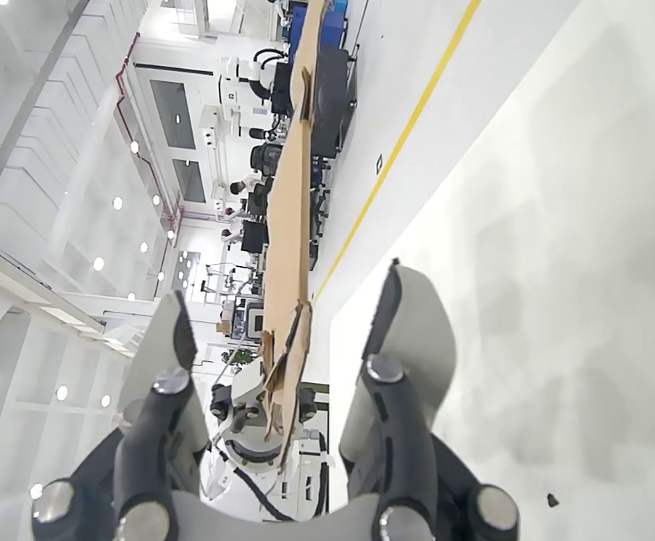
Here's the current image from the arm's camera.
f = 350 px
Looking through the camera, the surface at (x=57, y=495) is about 0.06 m away.
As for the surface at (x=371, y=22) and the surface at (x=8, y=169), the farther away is the surface at (x=8, y=169).
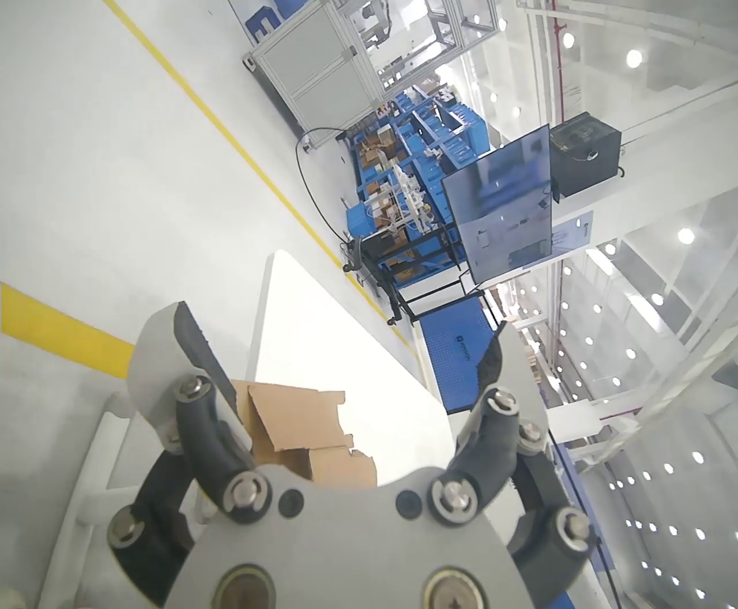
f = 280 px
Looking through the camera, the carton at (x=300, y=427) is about 0.28 m away.
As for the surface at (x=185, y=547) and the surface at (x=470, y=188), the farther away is the surface at (x=470, y=188).
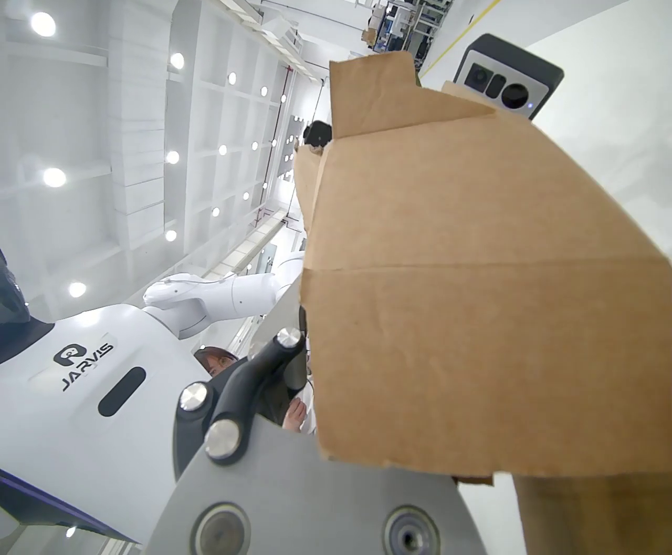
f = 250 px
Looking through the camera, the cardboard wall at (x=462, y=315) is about 0.06 m away.
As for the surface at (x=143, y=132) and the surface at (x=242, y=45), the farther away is the surface at (x=242, y=45).
